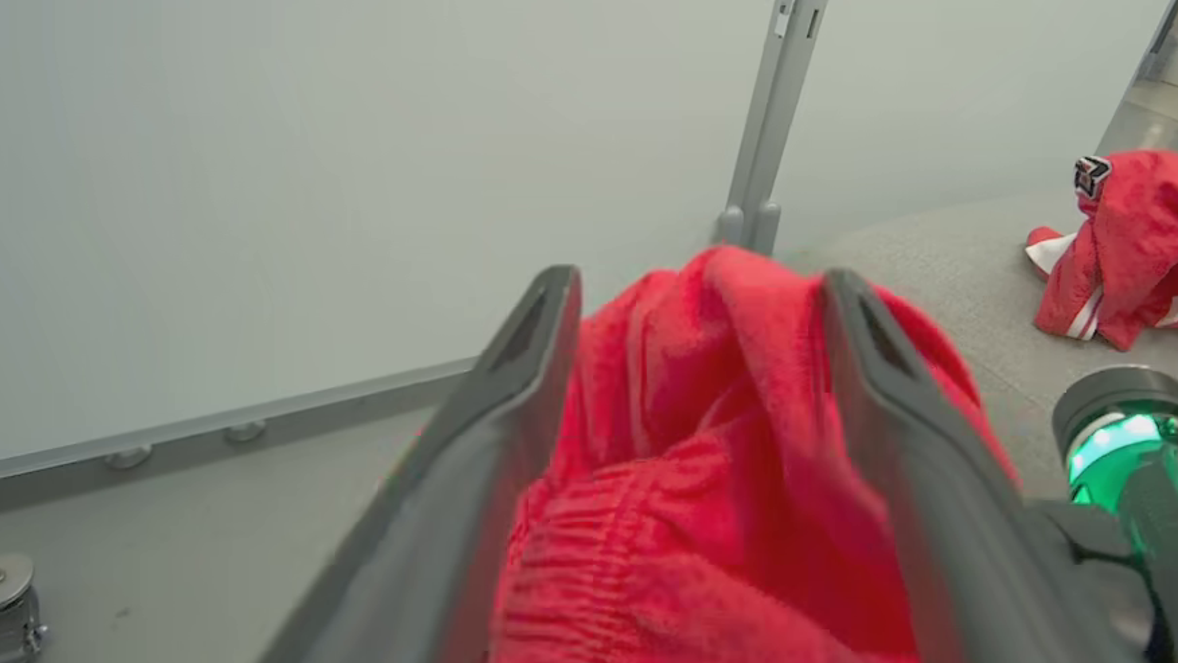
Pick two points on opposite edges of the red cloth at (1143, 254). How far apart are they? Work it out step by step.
Real span ≈ 13.6 cm
Endpoints: (1131, 153), (1153, 326)
Span in pixels = √((1153 − 1131)² + (326 − 153)²) = 174 px
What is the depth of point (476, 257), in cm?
69.6
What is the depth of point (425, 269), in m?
0.667
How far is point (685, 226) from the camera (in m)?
0.849
